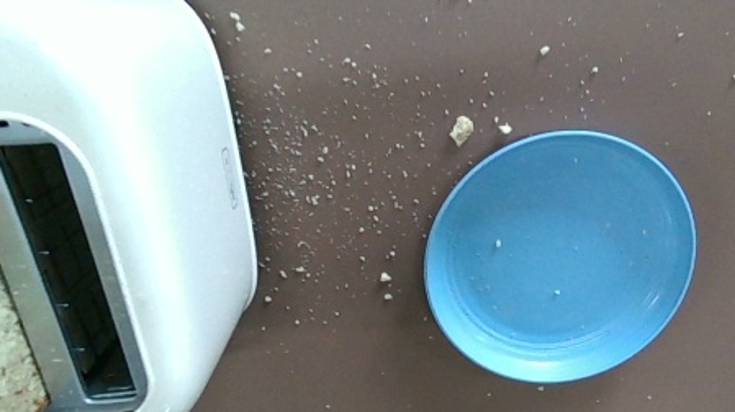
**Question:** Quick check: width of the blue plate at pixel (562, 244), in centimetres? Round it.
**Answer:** My estimate is 20 centimetres.

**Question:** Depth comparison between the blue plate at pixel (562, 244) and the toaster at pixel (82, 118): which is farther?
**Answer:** The blue plate, I'd say.

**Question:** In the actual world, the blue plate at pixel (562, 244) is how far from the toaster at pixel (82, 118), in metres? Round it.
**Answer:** approx 0.32 metres

